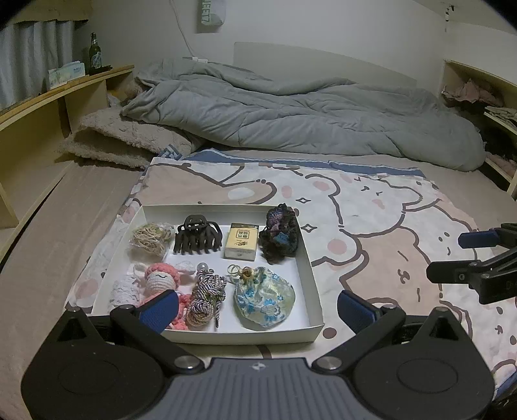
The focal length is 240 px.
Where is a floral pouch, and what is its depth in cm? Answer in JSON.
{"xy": [263, 299], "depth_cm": 33.2}
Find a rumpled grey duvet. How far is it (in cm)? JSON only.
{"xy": [290, 113], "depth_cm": 85.3}
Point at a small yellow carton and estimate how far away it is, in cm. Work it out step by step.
Position in the image: (243, 240)
Edge pixels: (226, 240), (257, 243)
Span in the image = √((257 - 226)² + (243 - 240)²) = 31 px
True span ≈ 5.5 cm
Distance from the camera = focal length · true span / span in the image = 240 · 5.5 / 31 = 42.6 cm
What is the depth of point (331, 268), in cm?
41.8
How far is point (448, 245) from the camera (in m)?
0.478
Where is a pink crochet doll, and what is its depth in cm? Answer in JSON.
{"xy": [159, 281], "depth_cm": 31.8}
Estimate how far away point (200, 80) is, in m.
0.815
